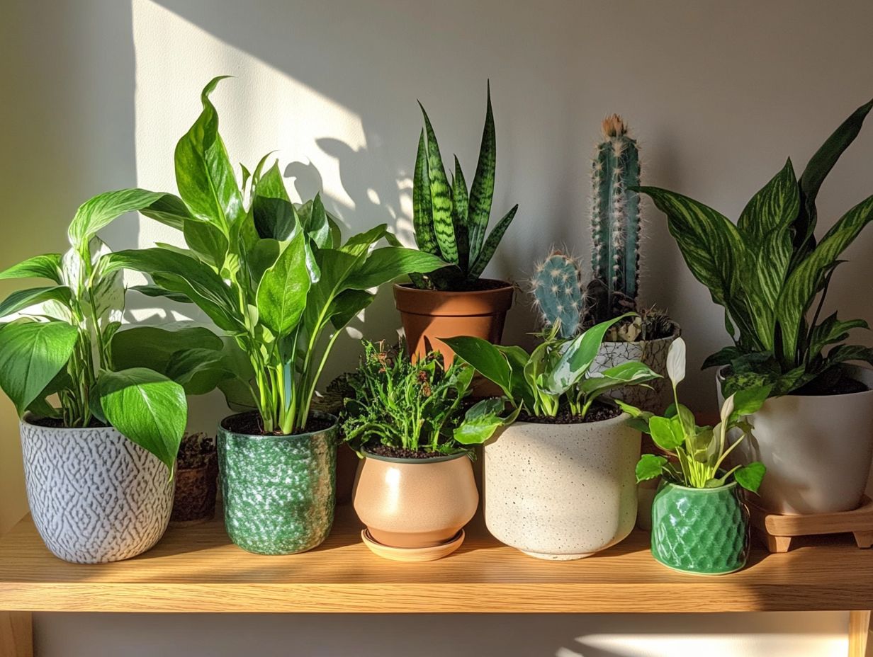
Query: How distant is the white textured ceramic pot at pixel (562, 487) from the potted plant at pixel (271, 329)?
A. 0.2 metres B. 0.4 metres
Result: B. 0.4 metres
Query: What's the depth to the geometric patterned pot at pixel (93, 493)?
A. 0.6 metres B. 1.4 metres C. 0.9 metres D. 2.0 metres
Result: B. 1.4 metres
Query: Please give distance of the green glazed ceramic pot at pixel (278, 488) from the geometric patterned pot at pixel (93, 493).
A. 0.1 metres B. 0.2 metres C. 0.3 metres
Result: B. 0.2 metres
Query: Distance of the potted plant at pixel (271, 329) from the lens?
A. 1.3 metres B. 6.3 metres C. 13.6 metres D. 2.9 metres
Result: A. 1.3 metres
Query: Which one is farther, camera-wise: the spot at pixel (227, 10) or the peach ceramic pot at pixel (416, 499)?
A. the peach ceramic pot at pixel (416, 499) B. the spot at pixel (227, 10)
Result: B. the spot at pixel (227, 10)
